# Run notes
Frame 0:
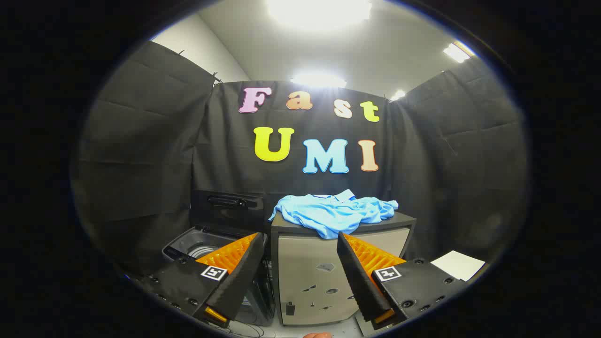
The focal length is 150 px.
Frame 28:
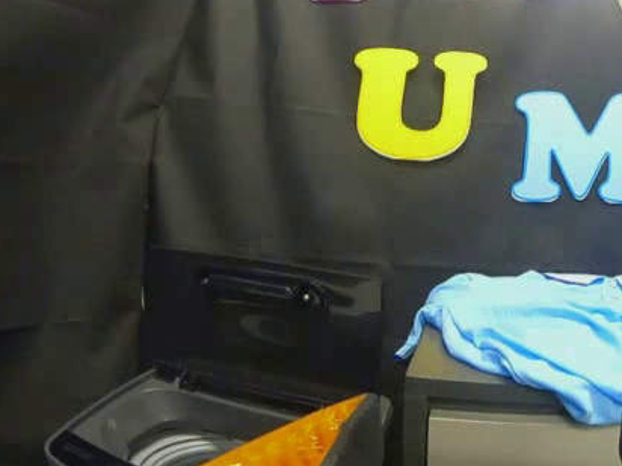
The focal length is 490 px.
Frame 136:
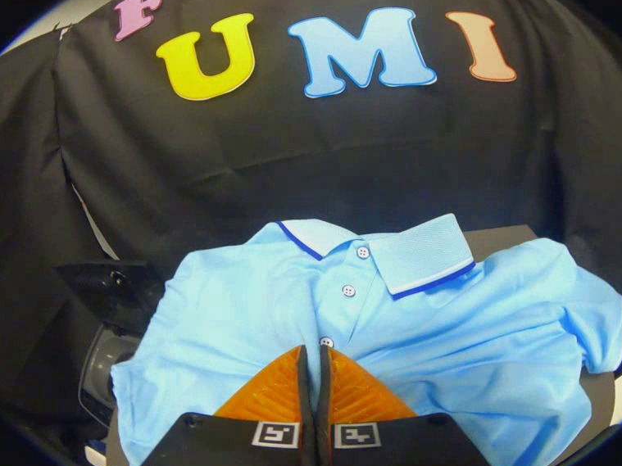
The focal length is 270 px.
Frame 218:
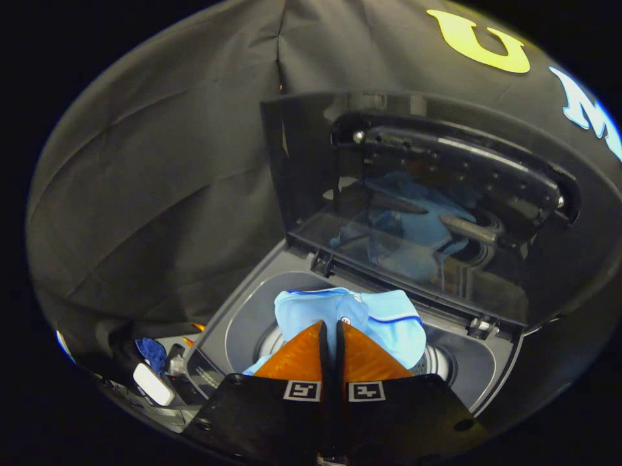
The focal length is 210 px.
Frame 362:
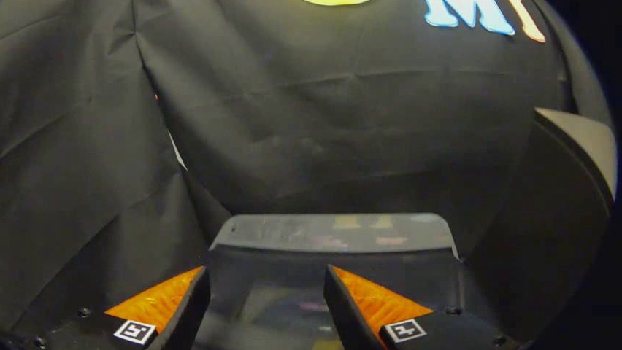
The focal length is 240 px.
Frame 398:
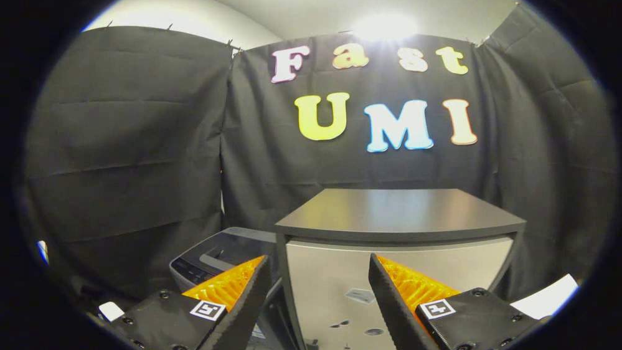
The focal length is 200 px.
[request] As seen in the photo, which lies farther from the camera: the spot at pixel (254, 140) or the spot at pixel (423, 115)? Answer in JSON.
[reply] {"answer": "spot at pixel (254, 140)"}
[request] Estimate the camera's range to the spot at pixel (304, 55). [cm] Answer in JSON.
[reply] {"answer_cm": 114.8}
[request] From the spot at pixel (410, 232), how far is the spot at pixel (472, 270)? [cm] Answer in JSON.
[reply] {"answer_cm": 15.1}
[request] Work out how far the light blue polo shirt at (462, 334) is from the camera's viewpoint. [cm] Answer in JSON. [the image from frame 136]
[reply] {"answer_cm": 13.7}
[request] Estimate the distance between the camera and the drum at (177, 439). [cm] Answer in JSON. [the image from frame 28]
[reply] {"answer_cm": 70.4}
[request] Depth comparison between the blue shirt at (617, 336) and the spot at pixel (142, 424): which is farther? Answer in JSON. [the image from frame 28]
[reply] {"answer": "spot at pixel (142, 424)"}
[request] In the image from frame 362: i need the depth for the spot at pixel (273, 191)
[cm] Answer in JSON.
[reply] {"answer_cm": 85.2}
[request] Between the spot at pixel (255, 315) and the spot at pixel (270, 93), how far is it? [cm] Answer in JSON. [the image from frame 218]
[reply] {"answer_cm": 65.8}
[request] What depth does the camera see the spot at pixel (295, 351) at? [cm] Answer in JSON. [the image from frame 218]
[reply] {"answer_cm": 10.1}
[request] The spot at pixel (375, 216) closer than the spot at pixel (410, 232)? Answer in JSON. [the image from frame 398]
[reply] {"answer": false}
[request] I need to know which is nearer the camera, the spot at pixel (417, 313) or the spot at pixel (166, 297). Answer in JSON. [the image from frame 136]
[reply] {"answer": "spot at pixel (417, 313)"}
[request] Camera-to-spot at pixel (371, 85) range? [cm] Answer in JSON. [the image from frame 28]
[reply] {"answer_cm": 118.8}
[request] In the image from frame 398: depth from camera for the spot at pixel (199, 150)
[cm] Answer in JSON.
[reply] {"answer_cm": 108.1}
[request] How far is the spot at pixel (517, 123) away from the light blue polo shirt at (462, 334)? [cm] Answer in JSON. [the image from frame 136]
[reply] {"answer_cm": 82.0}
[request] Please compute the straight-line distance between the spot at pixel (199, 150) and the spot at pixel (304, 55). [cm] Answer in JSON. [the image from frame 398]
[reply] {"answer_cm": 96.9}
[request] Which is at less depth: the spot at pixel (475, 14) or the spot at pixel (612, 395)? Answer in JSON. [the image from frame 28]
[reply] {"answer": "spot at pixel (612, 395)"}
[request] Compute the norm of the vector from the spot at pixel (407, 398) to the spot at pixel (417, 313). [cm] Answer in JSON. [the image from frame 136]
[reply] {"answer_cm": 6.9}
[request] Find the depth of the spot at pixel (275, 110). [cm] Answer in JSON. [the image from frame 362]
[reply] {"answer_cm": 71.5}
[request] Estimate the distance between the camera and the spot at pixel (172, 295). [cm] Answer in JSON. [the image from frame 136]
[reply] {"answer_cm": 23.4}
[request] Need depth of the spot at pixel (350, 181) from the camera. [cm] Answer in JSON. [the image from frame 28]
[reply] {"answer_cm": 119.5}
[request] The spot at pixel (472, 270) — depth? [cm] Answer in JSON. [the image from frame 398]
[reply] {"answer_cm": 21.0}
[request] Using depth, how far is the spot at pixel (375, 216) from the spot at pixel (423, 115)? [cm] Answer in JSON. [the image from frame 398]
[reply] {"answer_cm": 93.9}
